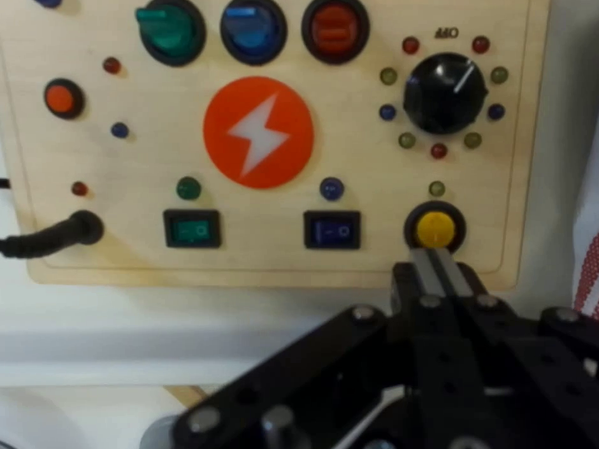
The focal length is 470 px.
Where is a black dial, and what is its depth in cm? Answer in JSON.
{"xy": [445, 93], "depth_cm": 15.0}
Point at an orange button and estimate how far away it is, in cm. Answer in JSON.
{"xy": [334, 26], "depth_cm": 15.1}
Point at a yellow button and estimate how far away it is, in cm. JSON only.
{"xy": [436, 231], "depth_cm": 17.2}
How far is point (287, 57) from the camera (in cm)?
15.9
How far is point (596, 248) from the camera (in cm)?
16.9
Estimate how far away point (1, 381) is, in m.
0.205
